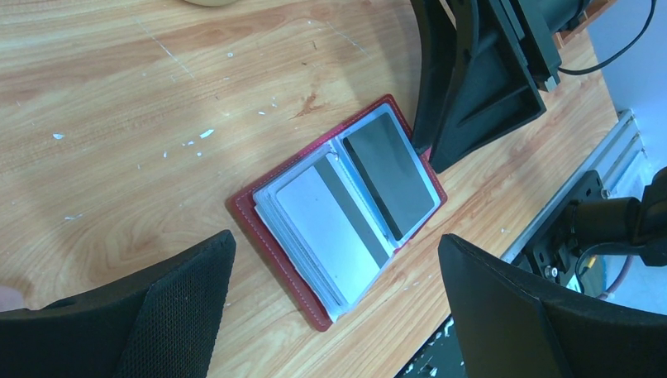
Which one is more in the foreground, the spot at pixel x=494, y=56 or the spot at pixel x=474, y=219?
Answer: spot at pixel x=494, y=56
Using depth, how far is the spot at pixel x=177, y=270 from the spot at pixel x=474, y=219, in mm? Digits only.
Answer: 288
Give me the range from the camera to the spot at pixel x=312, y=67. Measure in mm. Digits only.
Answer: 257
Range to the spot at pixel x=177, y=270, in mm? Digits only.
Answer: 101
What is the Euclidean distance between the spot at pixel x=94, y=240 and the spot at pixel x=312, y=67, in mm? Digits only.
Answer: 173
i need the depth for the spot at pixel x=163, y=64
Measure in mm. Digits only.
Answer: 204
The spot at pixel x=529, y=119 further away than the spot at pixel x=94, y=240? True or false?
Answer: true
